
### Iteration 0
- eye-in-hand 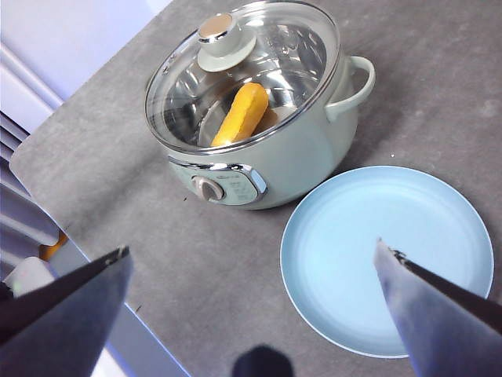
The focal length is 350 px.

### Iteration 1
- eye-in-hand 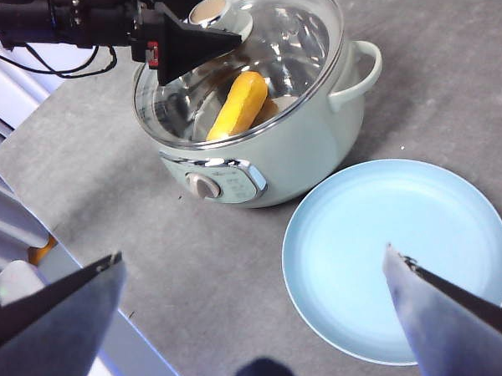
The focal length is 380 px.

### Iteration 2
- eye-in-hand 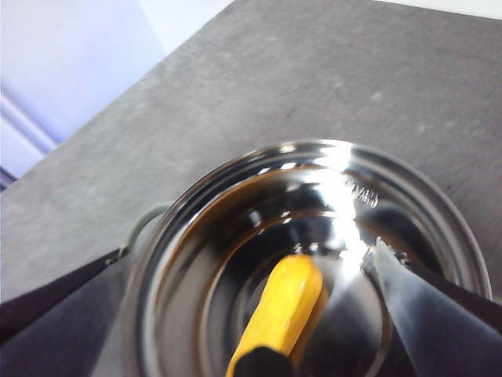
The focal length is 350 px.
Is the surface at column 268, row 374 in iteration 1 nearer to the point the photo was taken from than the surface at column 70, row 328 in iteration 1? No.
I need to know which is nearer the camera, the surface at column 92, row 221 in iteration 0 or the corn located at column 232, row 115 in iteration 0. The corn located at column 232, row 115 in iteration 0 is closer.
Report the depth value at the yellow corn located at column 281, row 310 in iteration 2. It's about 27.2 centimeters away.
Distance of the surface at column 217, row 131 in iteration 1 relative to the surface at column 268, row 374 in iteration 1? roughly 26.0 centimeters
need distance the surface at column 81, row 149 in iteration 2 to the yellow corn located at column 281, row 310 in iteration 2 Approximately 49.1 centimeters.
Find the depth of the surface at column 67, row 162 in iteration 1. Maybe 65.1 centimeters.
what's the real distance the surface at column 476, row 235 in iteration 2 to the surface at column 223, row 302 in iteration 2 About 25.1 centimeters.
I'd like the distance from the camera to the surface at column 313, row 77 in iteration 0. 43.2 centimeters from the camera.
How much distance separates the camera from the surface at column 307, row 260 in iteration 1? 39.1 centimeters, roughly.
